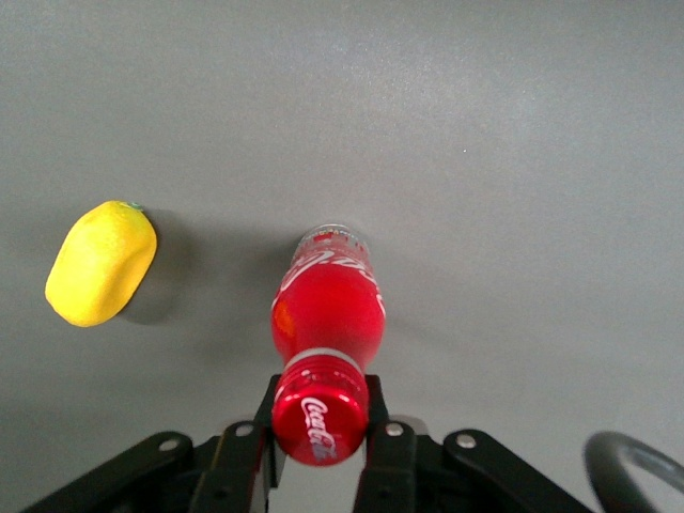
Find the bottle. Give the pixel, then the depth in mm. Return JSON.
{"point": [326, 310], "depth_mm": 152}
